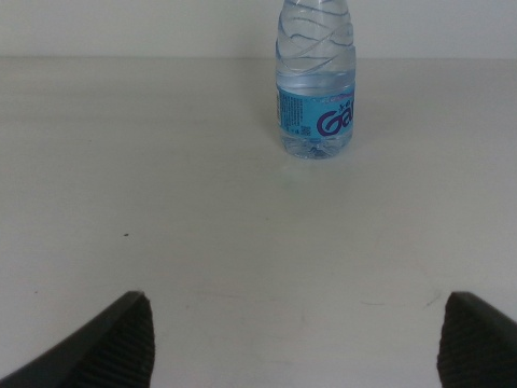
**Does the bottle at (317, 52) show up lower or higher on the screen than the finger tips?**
higher

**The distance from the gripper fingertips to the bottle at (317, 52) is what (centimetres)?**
29.7cm

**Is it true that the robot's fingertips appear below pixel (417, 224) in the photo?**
yes

